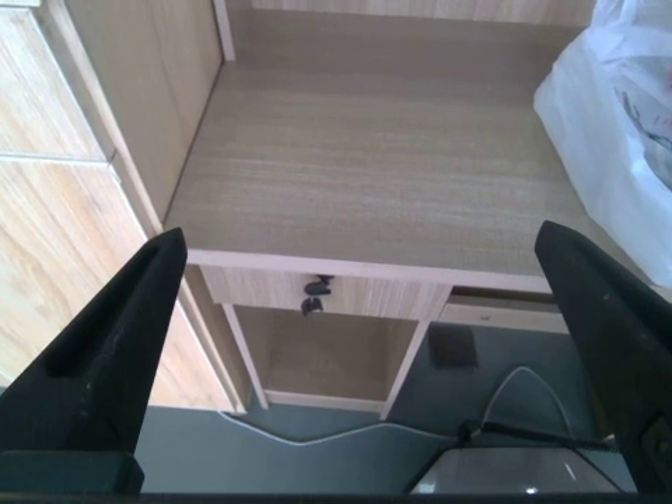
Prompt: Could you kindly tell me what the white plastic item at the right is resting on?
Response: The white plastic bag is resting on the wooden desktop.

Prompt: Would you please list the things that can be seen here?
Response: Wooden desk, drawer with black keys, open compartment, white plastic bag, pale cable, dark gripper fingers

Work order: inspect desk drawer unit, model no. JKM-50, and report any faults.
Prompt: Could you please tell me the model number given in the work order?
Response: The model number given is JKM-50.

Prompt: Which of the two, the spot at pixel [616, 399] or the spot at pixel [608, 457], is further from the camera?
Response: My answer is the spot at pixel [608, 457].

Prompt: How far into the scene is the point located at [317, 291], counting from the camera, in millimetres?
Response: Estimated at 499 mm.

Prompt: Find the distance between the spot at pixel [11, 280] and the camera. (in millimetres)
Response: 552 mm from the camera.

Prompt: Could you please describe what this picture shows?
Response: A light wood-grain desk with a drawer and an open compartment below is seen from above between two dark gripper fingers, with a white plastic bag at the right and a cable on the grey floor.

